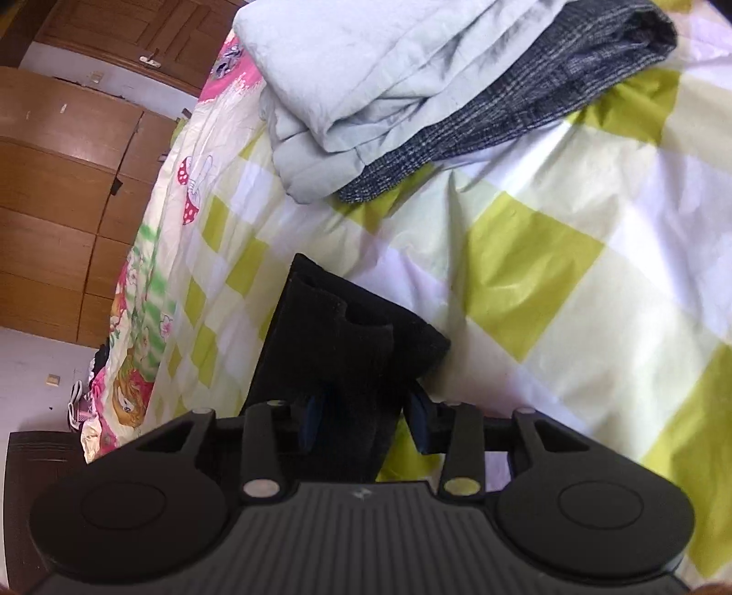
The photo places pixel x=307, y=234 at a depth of twenty-three centimetres.
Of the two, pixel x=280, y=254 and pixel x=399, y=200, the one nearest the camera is pixel x=399, y=200.
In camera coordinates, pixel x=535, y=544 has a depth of four centimetres.
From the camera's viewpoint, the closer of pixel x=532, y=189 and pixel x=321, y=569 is pixel x=321, y=569.
